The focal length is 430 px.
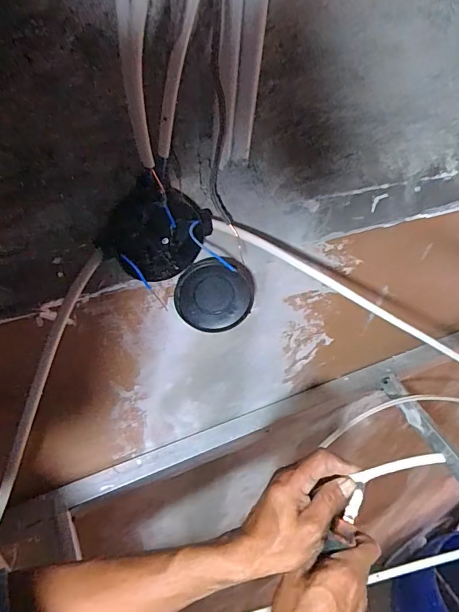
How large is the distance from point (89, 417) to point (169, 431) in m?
0.143

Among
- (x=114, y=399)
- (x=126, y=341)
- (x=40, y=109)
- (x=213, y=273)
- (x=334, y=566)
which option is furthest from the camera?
(x=114, y=399)

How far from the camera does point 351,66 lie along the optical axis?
428 millimetres

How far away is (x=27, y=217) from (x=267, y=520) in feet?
1.098

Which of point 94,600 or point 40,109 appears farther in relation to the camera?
point 94,600

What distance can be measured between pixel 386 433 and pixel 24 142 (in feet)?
3.533

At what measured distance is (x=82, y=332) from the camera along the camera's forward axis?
1.485ft

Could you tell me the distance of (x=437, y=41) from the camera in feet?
1.518

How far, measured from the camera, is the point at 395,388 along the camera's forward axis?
781 mm

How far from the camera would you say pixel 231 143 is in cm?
41.3

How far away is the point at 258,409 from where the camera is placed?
2.364 ft

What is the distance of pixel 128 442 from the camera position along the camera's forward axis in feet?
2.021

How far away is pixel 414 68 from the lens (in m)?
0.466

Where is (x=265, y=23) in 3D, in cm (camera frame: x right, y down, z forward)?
(3.1, -24.4, 36.8)

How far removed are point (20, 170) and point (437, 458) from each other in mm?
431

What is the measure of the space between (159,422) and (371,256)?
38.6 centimetres

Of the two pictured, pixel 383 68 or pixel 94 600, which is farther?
pixel 383 68

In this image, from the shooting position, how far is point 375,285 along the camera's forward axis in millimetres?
649

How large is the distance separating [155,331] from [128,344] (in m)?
0.034

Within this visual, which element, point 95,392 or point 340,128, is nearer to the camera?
point 340,128

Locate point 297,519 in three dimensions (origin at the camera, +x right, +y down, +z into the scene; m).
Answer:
(0.060, 0.190, 0.378)

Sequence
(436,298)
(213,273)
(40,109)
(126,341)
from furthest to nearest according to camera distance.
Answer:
(436,298) → (126,341) → (213,273) → (40,109)

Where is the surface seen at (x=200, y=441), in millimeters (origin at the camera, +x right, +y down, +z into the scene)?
(-46, 211, 662)
